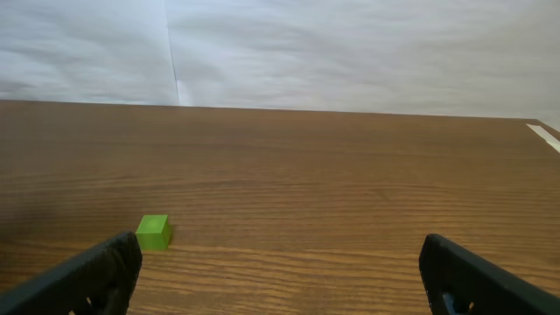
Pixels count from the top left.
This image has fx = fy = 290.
Prompt: Looking at this frame, how far are the fingertips from the green cube at (154, 230) in meters? Roughly is fine.
Response: 0.24 meters

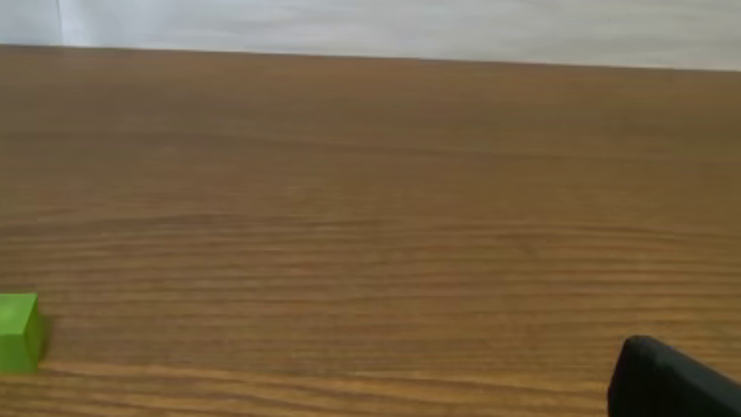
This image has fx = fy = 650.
Prompt: Looking at this frame, how far are the fingertips from the green cube at (6, 322) in meters? Roughly is fine.
Response: 0.25 meters

